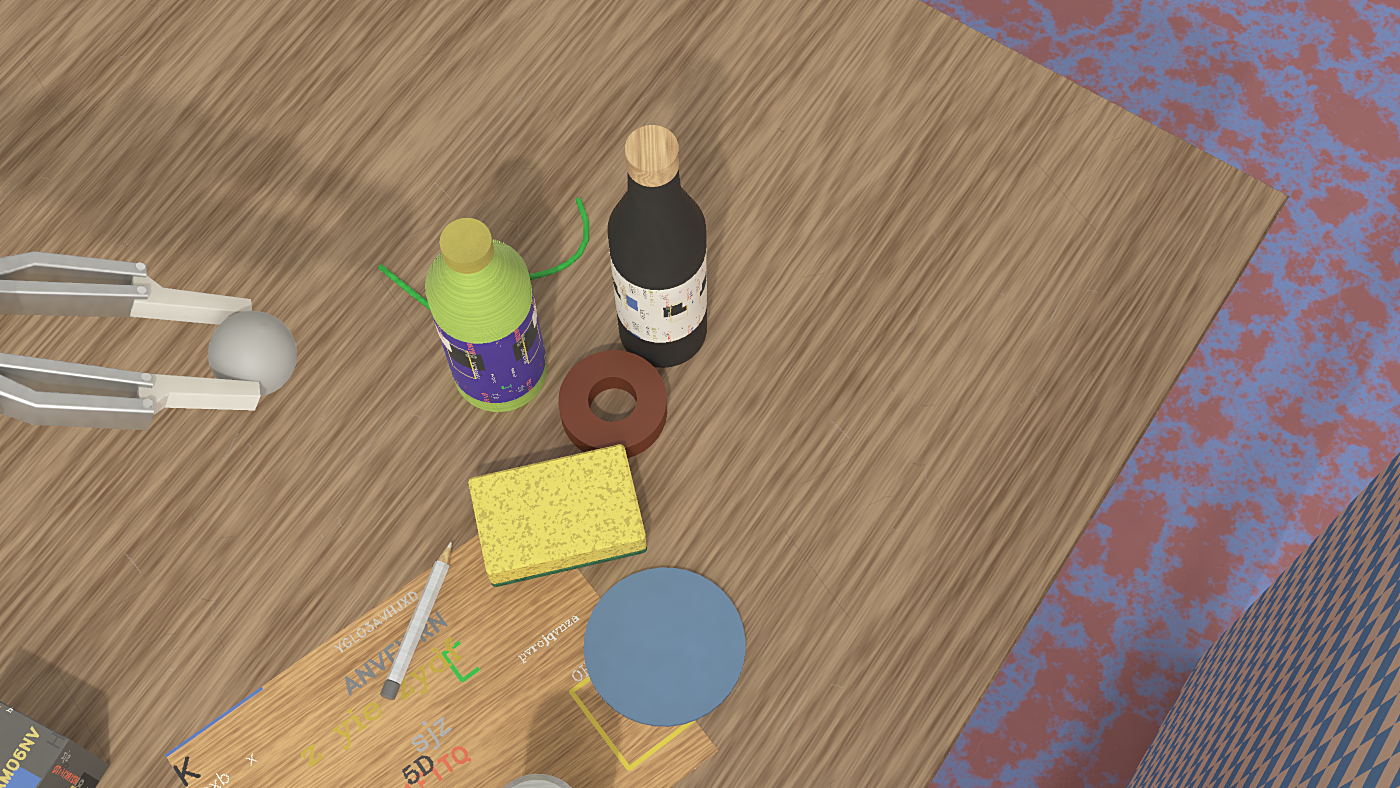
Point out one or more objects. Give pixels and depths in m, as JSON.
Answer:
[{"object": "sponge", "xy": [557, 515], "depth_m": 1.103}]

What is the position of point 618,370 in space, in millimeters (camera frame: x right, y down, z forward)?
(-54, -15, 1156)

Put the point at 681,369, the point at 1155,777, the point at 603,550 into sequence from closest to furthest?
the point at 603,550, the point at 681,369, the point at 1155,777

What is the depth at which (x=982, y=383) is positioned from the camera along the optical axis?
1171 mm

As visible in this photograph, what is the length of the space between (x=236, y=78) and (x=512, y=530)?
0.42m

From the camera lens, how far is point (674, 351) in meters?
1.16

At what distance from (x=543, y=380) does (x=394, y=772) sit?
0.894 feet

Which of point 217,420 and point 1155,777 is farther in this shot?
point 1155,777

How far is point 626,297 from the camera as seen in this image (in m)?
1.10

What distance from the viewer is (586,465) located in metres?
1.12

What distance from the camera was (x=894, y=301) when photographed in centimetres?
119.6

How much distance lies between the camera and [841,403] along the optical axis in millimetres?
1166

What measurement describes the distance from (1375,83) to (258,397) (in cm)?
189.4

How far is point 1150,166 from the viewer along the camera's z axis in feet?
4.06

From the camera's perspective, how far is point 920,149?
4.080 feet

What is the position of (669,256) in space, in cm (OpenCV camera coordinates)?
(-1.8, -8.2, 104.3)

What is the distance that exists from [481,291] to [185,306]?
0.21 m

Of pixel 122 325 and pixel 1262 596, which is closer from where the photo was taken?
pixel 122 325
